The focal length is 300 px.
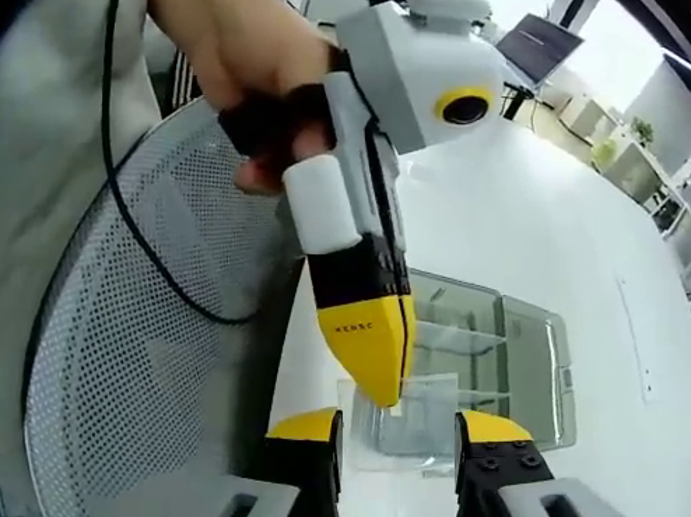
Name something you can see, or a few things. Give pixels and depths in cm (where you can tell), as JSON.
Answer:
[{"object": "white table", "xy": [519, 222], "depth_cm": 41.1}, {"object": "clear guide fixture", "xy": [501, 351]}, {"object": "clear divider", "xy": [406, 405]}]

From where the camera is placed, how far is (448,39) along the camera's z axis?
3.45 inches

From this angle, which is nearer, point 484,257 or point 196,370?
point 196,370

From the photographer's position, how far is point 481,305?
0.28 metres

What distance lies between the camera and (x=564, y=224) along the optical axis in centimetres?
44.9

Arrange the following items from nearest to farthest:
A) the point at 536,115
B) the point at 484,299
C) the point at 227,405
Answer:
the point at 227,405, the point at 484,299, the point at 536,115

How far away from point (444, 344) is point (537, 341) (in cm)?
12.0

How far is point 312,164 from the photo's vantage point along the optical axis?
9.0cm

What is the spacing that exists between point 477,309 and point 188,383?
28.1 cm

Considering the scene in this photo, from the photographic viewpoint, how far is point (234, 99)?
12.2 cm

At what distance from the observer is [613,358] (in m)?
0.29

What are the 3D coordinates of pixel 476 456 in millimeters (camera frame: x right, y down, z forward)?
(37, 59, 67)

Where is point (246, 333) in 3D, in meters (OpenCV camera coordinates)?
(-0.093, 0.067, 0.258)

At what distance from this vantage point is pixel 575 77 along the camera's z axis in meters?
2.58

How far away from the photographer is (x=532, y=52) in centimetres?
59.5

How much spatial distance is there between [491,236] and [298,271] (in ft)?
0.86

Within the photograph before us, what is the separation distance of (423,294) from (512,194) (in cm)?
30.8

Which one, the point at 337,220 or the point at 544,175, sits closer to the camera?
the point at 337,220
